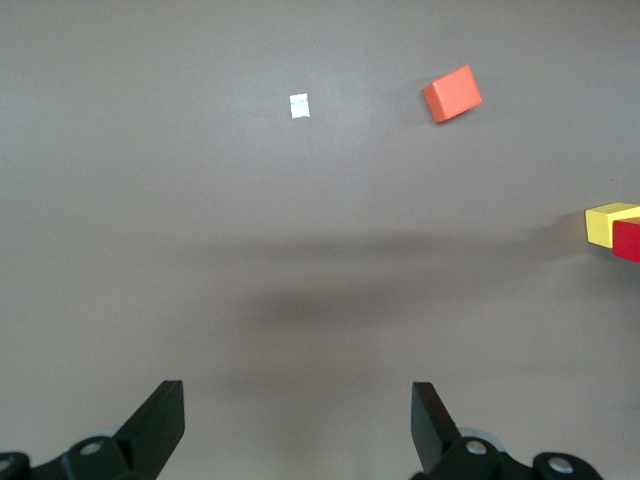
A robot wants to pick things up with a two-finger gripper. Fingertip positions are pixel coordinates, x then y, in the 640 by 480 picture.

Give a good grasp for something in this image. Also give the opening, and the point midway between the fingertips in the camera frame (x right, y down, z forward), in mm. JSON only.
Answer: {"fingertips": [[418, 109], [479, 82]], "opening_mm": 89, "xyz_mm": [170, -201, 522]}

